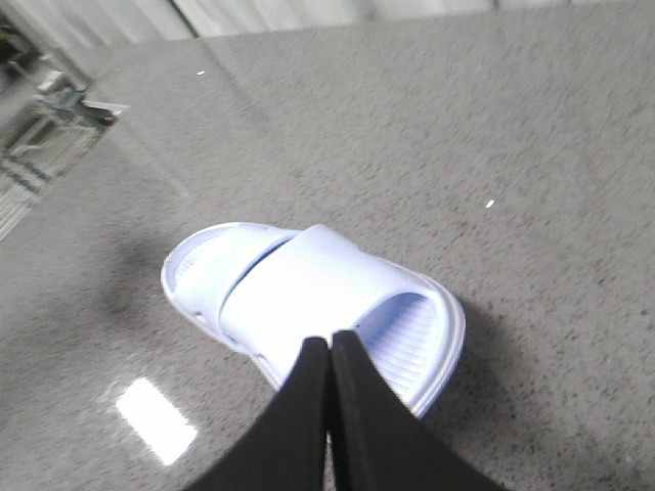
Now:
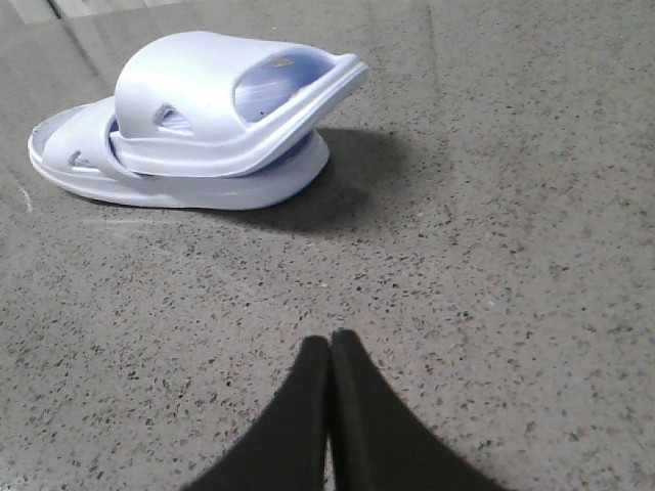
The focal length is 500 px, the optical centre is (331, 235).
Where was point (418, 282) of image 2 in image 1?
out of view
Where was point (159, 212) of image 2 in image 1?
hidden
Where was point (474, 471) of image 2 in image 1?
on the gripper
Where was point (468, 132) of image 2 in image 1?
[589, 345]
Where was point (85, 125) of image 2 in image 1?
[206, 291]
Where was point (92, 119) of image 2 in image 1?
[209, 286]
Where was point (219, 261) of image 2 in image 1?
hidden
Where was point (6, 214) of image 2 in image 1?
[153, 326]
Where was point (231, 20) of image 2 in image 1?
[348, 73]
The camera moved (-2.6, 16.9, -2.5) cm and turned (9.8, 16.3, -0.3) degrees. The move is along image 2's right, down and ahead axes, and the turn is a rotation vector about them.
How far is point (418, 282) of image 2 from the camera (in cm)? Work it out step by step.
Match in image 1: out of view, so can't triangulate
Depth ≈ 23.2 cm
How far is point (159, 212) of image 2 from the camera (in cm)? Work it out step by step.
Match in image 1: hidden, so can't triangulate
Depth ≈ 33.6 cm
